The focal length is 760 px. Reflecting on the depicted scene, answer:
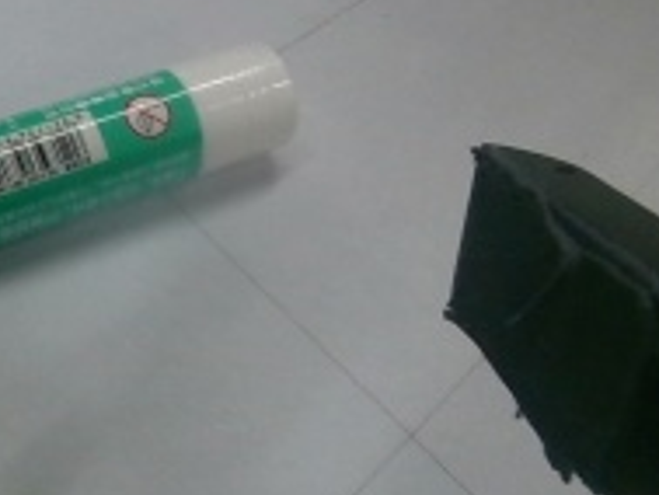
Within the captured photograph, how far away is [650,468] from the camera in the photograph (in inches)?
3.53

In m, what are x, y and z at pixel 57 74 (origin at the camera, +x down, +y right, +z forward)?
(-0.044, -0.069, 0.183)

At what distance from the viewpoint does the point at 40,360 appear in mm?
146

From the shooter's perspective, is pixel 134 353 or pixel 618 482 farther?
pixel 134 353

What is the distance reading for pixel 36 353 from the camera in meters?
0.146

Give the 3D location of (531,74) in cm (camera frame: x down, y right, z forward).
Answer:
(-4.9, 5.5, 23.2)

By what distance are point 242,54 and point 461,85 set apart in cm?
7.3

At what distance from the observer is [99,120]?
5.95 inches

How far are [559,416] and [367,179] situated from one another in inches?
4.19

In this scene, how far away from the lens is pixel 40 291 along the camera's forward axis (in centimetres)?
15.3

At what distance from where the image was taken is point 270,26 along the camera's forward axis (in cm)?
21.3

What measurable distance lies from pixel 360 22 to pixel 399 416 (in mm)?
116

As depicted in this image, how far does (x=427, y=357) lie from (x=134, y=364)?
0.211ft

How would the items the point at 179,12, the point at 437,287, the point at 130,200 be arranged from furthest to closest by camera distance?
the point at 179,12, the point at 437,287, the point at 130,200

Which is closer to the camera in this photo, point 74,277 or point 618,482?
point 618,482

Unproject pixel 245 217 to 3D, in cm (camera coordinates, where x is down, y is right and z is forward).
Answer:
(-0.7, -2.0, 17.8)

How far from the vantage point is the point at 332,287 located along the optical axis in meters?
0.176

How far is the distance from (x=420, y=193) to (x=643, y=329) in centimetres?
11.6

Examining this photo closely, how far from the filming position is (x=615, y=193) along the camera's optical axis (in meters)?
0.102

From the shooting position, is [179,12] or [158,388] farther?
[179,12]

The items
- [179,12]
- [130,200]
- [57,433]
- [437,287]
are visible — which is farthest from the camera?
[179,12]

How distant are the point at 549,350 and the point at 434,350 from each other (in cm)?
7.8

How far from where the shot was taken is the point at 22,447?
0.447 feet
